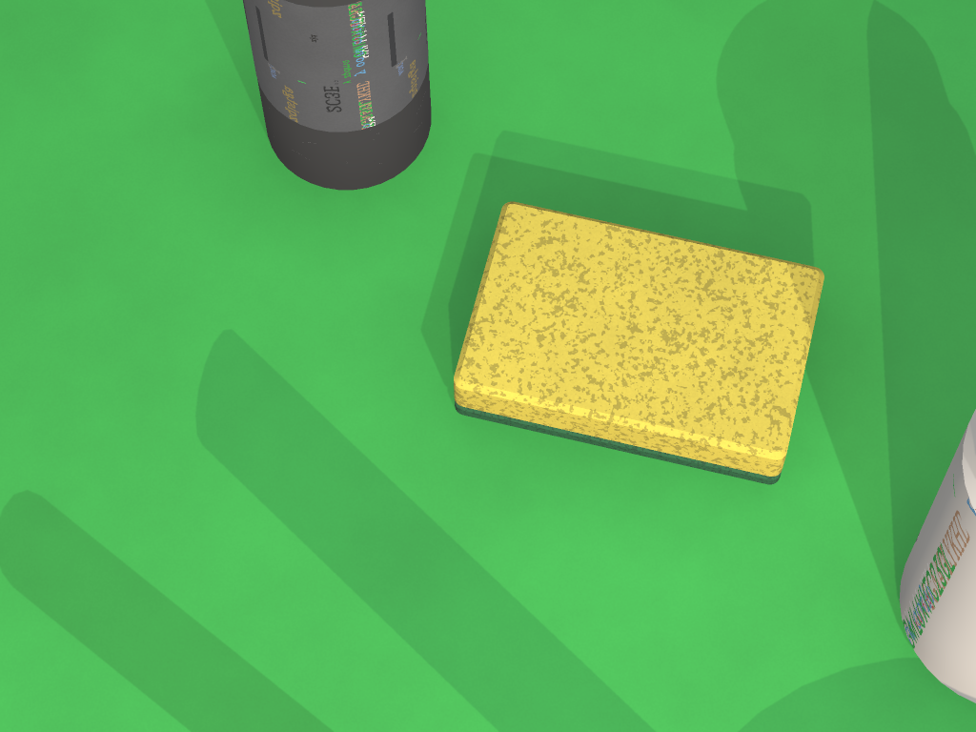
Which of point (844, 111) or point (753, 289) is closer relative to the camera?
point (753, 289)

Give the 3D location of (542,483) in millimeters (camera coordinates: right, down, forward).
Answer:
(18, 39, 773)

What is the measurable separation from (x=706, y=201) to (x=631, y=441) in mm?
102

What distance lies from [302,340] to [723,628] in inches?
6.91

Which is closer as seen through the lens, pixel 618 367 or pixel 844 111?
pixel 618 367

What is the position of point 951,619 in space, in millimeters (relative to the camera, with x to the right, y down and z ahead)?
(140, 76, 696)

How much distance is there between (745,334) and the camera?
769 millimetres

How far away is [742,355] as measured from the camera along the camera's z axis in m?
0.766

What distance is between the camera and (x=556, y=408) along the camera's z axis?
2.492 ft

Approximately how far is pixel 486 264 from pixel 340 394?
0.219 ft

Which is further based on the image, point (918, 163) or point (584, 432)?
point (918, 163)

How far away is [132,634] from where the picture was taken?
0.751 m

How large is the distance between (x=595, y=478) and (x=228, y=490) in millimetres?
123

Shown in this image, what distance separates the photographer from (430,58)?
84.5 centimetres

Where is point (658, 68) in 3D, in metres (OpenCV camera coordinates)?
(0.062, -0.109, 0.842)

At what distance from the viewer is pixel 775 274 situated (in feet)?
2.554

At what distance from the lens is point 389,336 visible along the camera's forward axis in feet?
2.613

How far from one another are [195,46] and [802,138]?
224mm

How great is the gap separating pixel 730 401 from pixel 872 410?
0.186 ft

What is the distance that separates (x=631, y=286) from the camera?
777mm

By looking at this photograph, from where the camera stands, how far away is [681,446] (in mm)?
761
